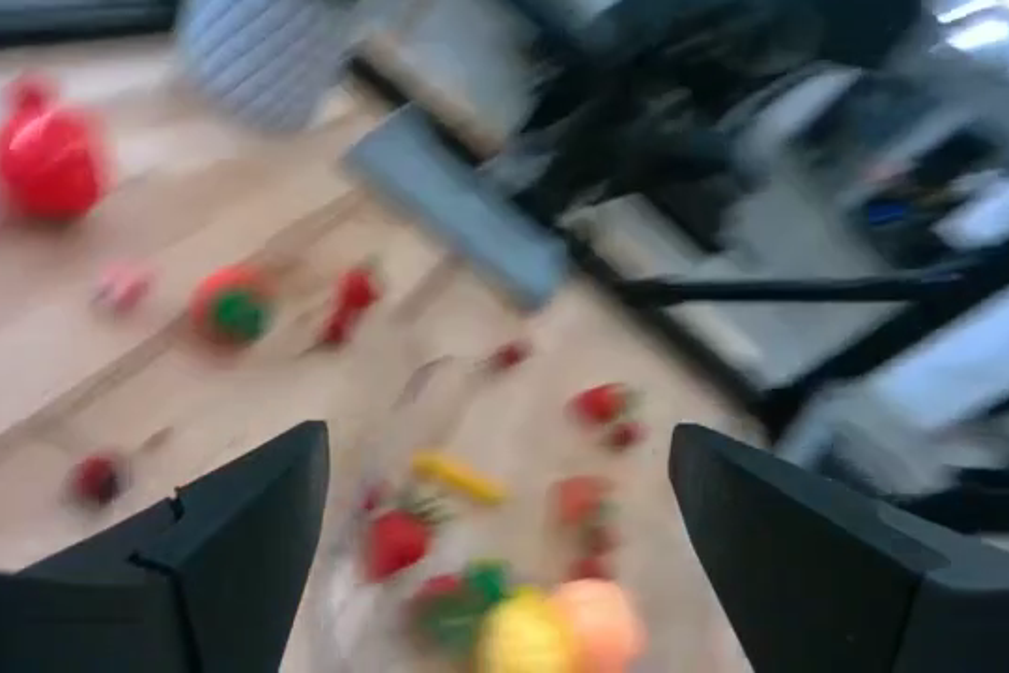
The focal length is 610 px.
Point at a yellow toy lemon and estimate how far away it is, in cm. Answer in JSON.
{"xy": [527, 645], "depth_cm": 30.9}
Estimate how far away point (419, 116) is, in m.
0.70
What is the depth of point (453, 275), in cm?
55.4
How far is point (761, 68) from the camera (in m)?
0.38
